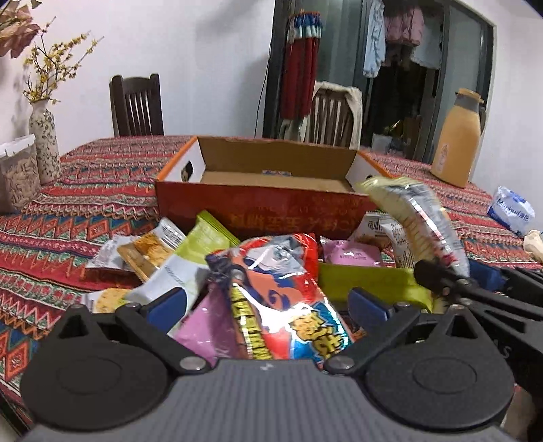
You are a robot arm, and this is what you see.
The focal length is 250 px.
Operator: Where along the depth axis is the spot at pixel (62,244), counting from the camera in m?
Robot: 0.256
Operator: For this image, determine the depth of the spot at pixel (112,119). In m, please.
Robot: 0.794
Operator: The spot at pixel (139,207) closer than 0.2 m to the lens? Reply YES or NO.
Robot: NO
Operator: How big is the depth gap between the spot at pixel (409,155) and the spot at pixel (333,63) in m?
Robot: 1.597
